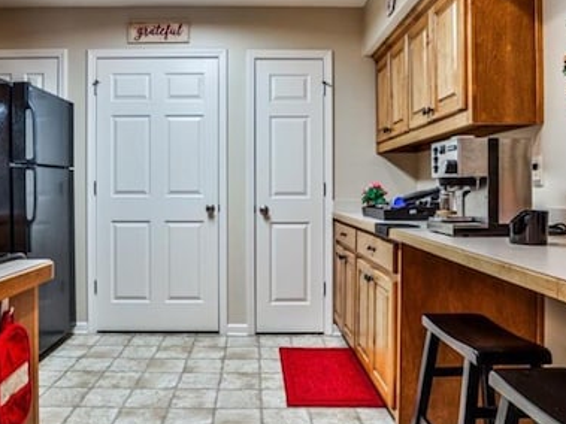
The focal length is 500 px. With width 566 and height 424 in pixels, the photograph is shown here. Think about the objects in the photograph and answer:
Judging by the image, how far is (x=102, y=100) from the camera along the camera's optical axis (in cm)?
370

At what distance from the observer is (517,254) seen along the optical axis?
1433 millimetres

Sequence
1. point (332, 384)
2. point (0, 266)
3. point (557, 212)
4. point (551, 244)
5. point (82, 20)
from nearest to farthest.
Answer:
point (0, 266) → point (551, 244) → point (557, 212) → point (332, 384) → point (82, 20)

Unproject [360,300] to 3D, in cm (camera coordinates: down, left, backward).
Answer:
(52, -45, -302)

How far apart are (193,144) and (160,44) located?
0.80 metres

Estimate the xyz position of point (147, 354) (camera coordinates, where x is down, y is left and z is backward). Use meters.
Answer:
(0.94, 0.90, -3.33)

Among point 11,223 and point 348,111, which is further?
point 348,111

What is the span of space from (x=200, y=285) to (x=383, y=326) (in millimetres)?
1693

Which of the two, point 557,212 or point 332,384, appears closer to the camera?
point 557,212

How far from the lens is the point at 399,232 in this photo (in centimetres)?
214

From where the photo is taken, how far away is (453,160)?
200cm

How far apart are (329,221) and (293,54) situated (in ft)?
4.27

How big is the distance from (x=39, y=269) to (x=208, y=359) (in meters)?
2.27

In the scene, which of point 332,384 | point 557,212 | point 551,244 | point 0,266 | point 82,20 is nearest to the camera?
point 0,266

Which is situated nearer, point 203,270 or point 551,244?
point 551,244

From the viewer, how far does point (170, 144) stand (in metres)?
3.74

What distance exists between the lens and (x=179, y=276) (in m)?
3.79

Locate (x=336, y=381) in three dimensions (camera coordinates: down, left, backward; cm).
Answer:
(96, -30, -292)

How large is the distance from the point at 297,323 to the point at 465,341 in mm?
2263

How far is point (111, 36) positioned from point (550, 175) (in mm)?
3104

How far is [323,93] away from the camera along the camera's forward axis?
382cm

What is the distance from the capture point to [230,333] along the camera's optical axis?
3.82 meters

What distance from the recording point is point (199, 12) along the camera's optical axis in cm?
373
